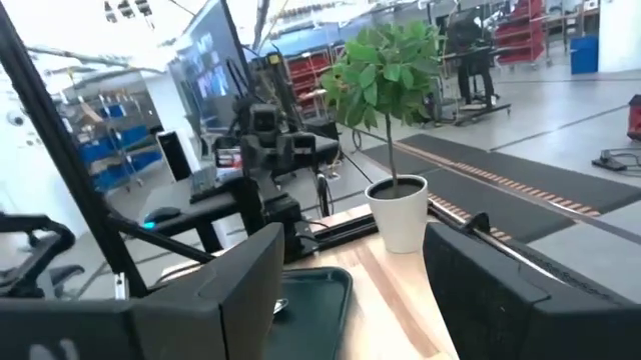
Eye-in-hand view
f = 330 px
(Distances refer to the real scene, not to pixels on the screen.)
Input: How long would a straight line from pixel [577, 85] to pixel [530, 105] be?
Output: approximately 1.08m
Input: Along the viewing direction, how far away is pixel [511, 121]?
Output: approximately 5.00m
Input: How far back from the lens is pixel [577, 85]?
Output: approximately 5.61m
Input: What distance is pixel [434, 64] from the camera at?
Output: approximately 0.55m
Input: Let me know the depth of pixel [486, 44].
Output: approximately 5.59m
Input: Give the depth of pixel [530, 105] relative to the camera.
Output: approximately 5.40m
